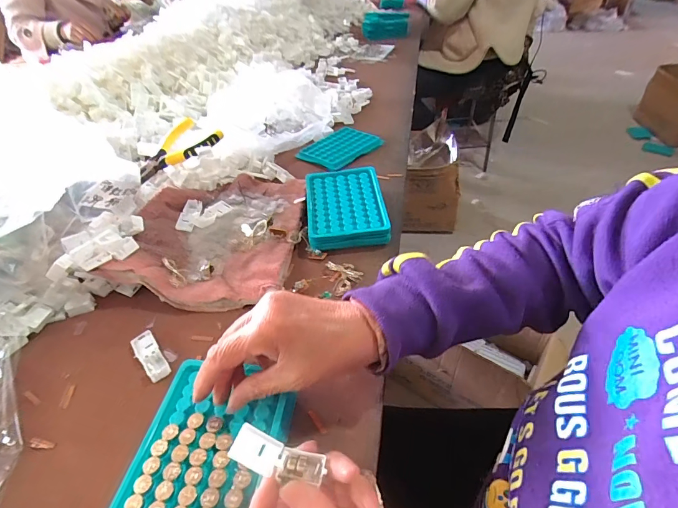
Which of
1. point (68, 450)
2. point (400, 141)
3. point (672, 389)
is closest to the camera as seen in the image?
point (672, 389)

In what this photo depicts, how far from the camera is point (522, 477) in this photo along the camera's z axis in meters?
0.248

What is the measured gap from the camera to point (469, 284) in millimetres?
293

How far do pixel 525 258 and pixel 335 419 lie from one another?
0.657 ft

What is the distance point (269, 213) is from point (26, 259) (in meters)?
0.260

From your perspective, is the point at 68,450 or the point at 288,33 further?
the point at 288,33

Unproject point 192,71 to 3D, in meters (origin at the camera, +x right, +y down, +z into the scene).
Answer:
(-0.322, -0.401, 0.841)

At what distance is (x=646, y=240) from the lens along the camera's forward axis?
0.792 ft

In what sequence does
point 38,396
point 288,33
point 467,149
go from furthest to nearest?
point 467,149 → point 288,33 → point 38,396

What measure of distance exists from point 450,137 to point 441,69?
0.890 ft

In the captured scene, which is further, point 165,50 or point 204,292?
point 165,50

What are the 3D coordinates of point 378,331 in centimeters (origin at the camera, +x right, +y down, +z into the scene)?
(2.7, 5.4, 26.5)

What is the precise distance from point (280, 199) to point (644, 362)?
430 mm

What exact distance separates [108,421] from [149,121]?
1.870 ft

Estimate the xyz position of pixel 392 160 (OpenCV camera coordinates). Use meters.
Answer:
(0.086, -0.148, 0.610)

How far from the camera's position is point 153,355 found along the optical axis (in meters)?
0.356

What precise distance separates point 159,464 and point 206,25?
41.66 inches

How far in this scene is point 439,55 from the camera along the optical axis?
59.58 inches

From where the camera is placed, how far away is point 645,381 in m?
0.205

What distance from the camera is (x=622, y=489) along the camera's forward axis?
189mm

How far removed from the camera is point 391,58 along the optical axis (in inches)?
41.12

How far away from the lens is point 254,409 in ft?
0.945

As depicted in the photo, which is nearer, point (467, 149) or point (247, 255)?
point (247, 255)
